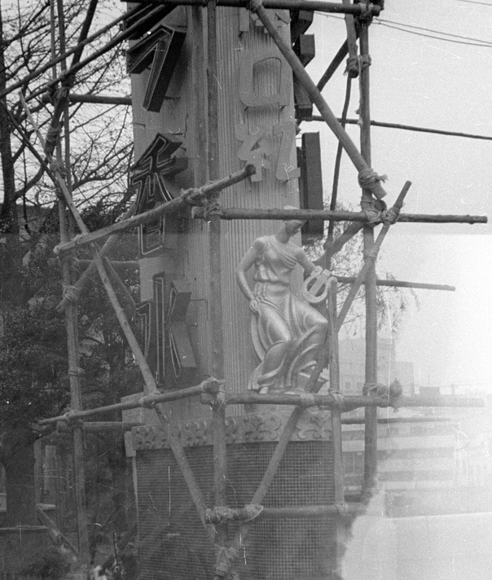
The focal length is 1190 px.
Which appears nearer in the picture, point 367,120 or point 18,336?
point 367,120

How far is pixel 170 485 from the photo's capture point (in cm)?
1279

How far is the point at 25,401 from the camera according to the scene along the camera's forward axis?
18628mm

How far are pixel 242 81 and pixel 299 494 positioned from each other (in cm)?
425

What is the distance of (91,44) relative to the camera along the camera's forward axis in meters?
21.4

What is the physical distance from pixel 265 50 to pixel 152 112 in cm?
174

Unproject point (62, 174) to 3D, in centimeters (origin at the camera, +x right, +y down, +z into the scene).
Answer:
(-227, -143, 1472)

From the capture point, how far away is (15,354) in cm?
1867

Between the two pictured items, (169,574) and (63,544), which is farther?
(63,544)

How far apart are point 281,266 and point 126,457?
23.3 ft

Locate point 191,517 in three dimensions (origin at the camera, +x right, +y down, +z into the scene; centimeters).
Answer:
(-56, 236, 1237)

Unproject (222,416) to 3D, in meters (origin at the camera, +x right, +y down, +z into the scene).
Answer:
(-0.21, 1.13, 10.66)

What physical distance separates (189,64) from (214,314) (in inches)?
130

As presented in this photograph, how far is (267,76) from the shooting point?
41.1 ft

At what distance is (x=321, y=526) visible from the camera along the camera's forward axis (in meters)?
11.3

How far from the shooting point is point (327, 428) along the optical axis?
11456 millimetres

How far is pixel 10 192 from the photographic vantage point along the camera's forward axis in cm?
2101

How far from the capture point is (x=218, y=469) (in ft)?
35.0

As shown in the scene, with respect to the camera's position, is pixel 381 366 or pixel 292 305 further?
pixel 381 366

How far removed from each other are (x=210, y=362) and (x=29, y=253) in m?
8.99

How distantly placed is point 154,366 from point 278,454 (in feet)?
8.17

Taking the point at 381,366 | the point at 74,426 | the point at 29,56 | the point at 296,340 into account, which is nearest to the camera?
the point at 296,340

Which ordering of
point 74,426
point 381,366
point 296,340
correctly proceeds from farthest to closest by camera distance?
point 381,366
point 74,426
point 296,340
